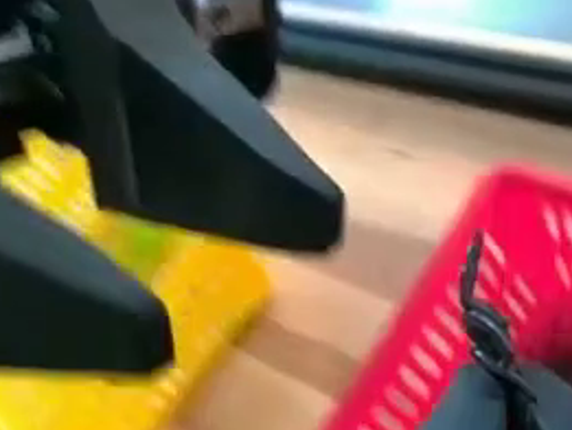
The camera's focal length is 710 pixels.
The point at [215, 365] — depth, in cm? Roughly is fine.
~31 centimeters

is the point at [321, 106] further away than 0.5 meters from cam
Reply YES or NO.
NO

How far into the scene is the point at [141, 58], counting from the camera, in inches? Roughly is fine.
~5 inches

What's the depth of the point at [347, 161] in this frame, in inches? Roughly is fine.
~13 inches

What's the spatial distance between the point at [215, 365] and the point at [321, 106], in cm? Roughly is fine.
~14 centimeters

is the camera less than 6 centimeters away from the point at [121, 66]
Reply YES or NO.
NO

